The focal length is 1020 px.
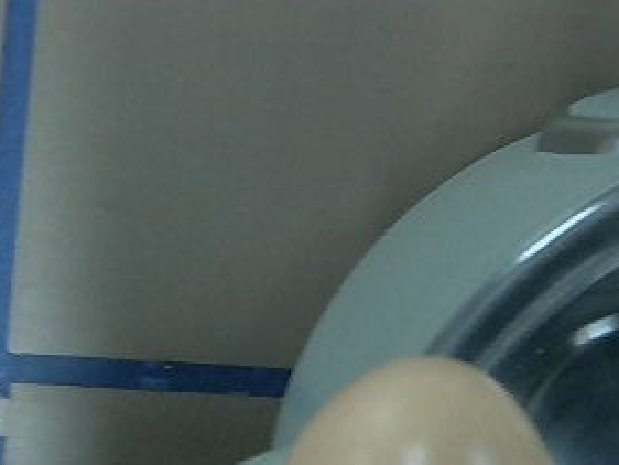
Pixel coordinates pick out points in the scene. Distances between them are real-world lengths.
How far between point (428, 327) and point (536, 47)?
6.11 inches

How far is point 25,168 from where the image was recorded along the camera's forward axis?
0.335m

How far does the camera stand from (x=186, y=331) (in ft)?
1.128

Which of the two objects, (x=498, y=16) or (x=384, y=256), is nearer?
(x=384, y=256)

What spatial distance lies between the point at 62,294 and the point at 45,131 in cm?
5.4

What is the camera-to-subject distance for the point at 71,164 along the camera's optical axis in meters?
0.336

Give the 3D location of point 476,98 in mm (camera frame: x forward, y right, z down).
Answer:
(345, 57, -46)

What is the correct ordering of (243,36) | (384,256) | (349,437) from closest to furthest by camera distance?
(349,437), (384,256), (243,36)

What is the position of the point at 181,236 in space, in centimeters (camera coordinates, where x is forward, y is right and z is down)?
(34.1, -4.3, 0.1)

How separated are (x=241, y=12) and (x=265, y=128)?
4.0 cm

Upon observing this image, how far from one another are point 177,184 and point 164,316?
44 millimetres

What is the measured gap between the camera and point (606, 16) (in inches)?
13.65

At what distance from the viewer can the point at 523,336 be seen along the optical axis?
231 millimetres

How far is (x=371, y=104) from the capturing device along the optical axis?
34.3 cm

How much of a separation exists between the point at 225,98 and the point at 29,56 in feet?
0.213

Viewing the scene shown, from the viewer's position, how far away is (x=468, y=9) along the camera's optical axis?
13.49 inches

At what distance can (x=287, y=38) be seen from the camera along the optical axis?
33.9 centimetres

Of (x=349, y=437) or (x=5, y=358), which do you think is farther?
(x=5, y=358)

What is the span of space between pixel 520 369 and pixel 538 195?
70 mm

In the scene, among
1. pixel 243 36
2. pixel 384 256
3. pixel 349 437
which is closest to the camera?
pixel 349 437

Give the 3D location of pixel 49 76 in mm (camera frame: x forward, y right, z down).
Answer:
(333, -85, -51)

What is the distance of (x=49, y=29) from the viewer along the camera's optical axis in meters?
0.332

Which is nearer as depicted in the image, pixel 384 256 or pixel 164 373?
pixel 384 256
